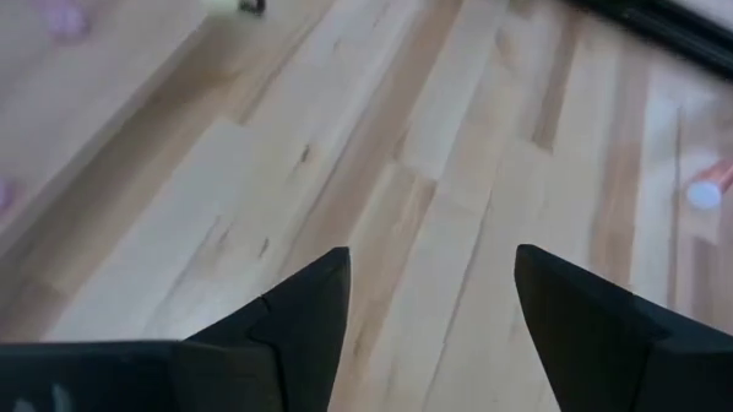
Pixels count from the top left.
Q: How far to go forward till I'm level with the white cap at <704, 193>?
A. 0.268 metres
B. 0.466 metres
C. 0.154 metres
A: A
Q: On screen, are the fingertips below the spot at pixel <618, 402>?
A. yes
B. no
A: B
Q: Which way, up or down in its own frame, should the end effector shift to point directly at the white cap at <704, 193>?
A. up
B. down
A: B
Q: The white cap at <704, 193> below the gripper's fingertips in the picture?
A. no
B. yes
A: A
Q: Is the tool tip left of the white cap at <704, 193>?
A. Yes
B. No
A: A
